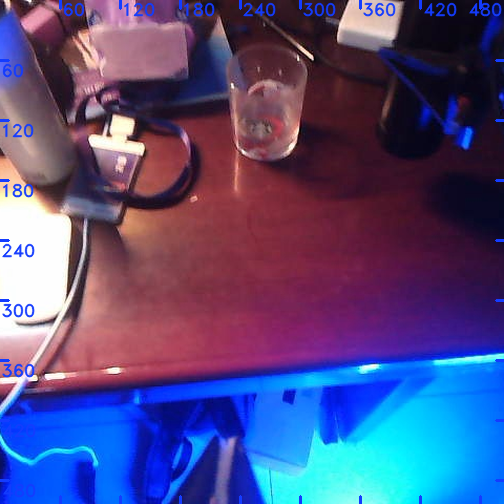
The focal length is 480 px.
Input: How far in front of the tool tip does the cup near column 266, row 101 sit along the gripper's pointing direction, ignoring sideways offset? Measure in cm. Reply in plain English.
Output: Roughly 40.3 centimetres.
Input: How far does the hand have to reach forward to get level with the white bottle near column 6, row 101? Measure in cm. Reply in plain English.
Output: Still 34.8 centimetres.
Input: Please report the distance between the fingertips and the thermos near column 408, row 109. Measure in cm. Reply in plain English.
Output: Approximately 37.8 centimetres.
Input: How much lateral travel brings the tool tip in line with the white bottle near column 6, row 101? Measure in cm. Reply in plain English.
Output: For the white bottle near column 6, row 101: 21.8 centimetres left.
